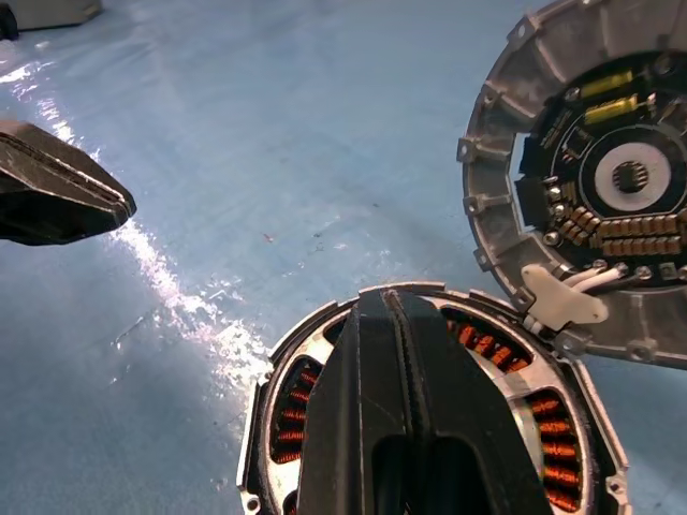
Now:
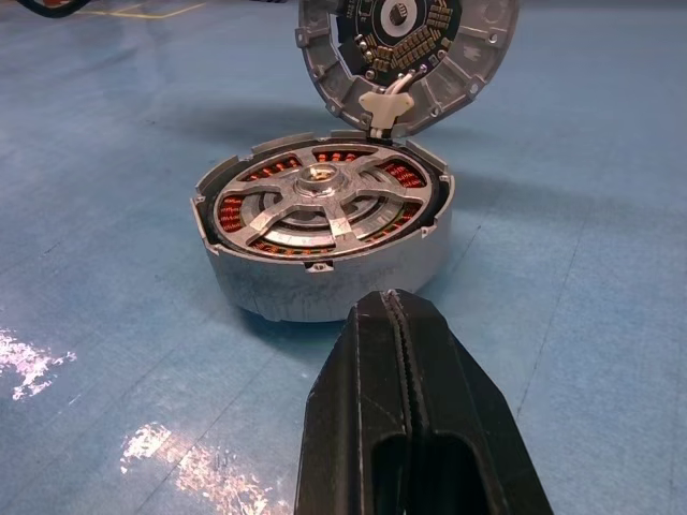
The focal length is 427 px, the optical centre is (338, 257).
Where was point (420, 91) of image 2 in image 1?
[624, 308]
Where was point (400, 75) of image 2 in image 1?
[600, 263]
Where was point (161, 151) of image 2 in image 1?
[278, 188]
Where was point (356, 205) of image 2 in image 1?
hidden
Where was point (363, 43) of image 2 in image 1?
[555, 191]
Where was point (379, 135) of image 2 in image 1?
[536, 330]
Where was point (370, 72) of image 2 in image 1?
[553, 236]
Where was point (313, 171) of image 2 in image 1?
hidden
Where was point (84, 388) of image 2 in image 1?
out of view
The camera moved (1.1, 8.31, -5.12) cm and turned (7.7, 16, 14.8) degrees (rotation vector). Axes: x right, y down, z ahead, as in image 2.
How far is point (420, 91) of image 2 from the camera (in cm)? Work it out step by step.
Match in image 1: (624, 308)
Lens distortion: small
Without the rotation = (624, 308) rotated by (-7.7, -16, -14.8) degrees = (488, 304)
Disparity in y = 304 - 91 = 213 px
Pixels from centre = 304 - 257 = 47 px
Depth = (focal length · move down - pixels from centre · move ahead) / disparity = (427 · 8.31 - 47 · (-5.12)) / 213 = (3548.37 - (-240.64)) / 213 = 3789.01 / 213 = 17.8 cm
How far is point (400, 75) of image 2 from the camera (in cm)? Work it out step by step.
Match in image 1: (600, 263)
Lens distortion: small
Without the rotation = (600, 263) rotated by (-7.7, -16, -14.8) degrees = (459, 271)
Disparity in y = 271 - 75 = 196 px
Pixels from centre = 271 - 257 = 14 px
Depth = (focal length · move down - pixels from centre · move ahead) / disparity = (427 · 8.31 - 14 · (-5.12)) / 196 = (3548.37 - (-71.68)) / 196 = 3620.05 / 196 = 18.5 cm
